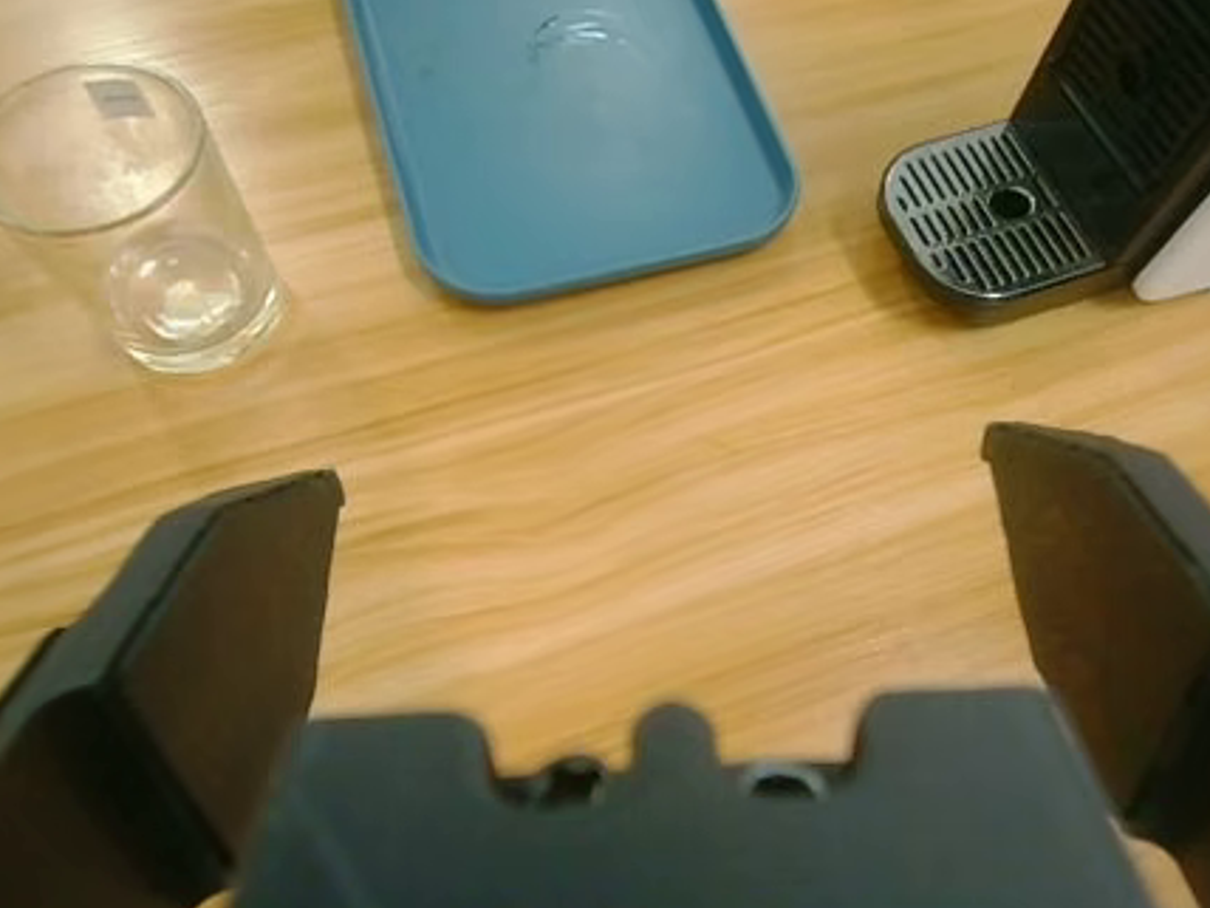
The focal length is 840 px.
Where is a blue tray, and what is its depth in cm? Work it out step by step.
Position in the image: (583, 140)
Opposite edges: (386, 129), (730, 34)
Apparent size = sqrt((730 - 386)^2 + (129 - 34)^2) = 357 px
Real size ≈ 16.9 cm
Depth = focal length * real size / apparent size = 840 * 16.9 / 357 = 39.8 cm
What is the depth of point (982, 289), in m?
0.337
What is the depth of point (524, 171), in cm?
37.1
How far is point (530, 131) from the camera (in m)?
0.379
